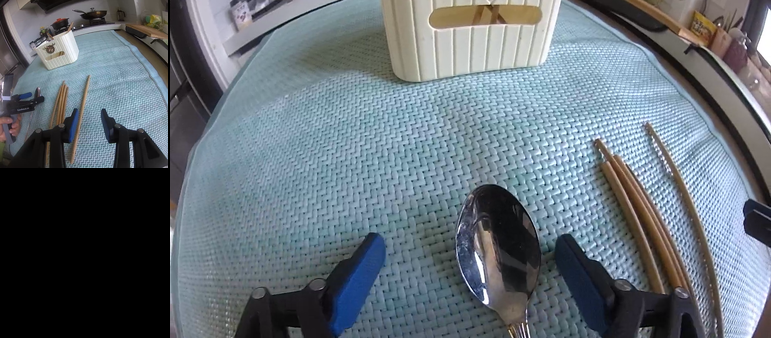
Question: At what distance from the camera does the teal mat at pixel x=123, y=77 appear (centimeters)?
Answer: 20.3 cm

Question: I want to know how far point x=54, y=90 is from the camera. (in centimeters)
Answer: 25.1 cm

Question: I need to know if the spoon at pixel x=37, y=92 is closer than 10 cm to the camera.
Answer: No

Question: Next, the distance between the spoon at pixel x=37, y=92 and the single chopstick at pixel x=82, y=102. (in centimeters)
Answer: 16.8 cm

Question: Could you check if the single chopstick at pixel x=82, y=102 is closer to the camera than 10 cm?
Answer: No

Question: Would point x=85, y=126 be farther from the viewpoint than the holder at pixel x=58, y=54?
Answer: No

Question: What distance separates point x=150, y=64 from the camera (centimeters)?
Answer: 20.4 cm

